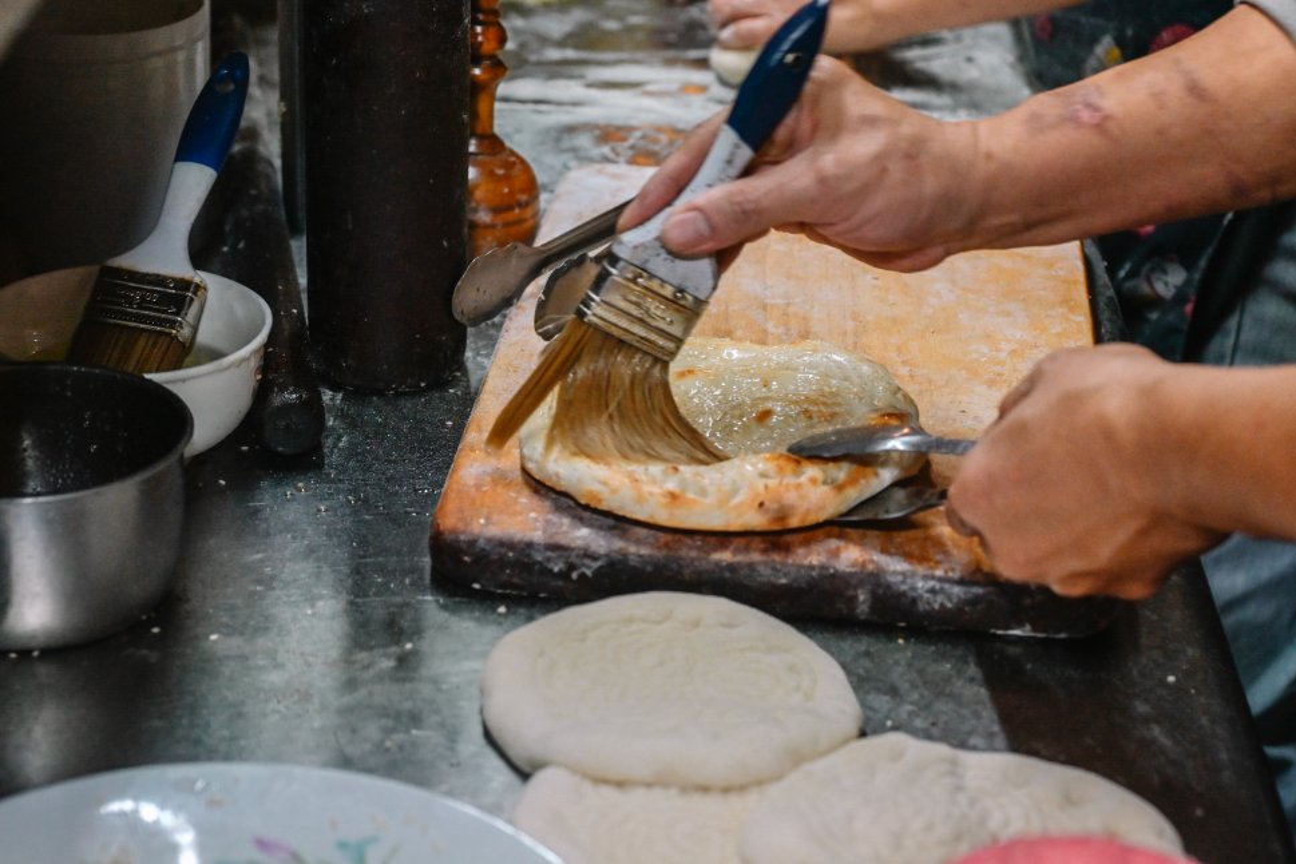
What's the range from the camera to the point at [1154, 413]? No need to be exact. About 95 centimeters.
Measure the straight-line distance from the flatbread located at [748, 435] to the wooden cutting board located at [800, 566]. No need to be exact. Estimated: 11 centimeters.
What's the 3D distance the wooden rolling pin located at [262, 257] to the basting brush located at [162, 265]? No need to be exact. Looks like 14 centimeters.
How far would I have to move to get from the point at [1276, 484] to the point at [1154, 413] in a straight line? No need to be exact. It comes to 6 centimeters.
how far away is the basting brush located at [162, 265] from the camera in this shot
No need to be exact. That's 113 centimeters.
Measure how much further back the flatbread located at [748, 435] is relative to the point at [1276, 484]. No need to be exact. Around 21 centimeters, I think.
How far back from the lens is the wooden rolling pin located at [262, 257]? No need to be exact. Maybe 127 centimeters.
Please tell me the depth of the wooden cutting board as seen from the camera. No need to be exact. 106 centimeters or so.
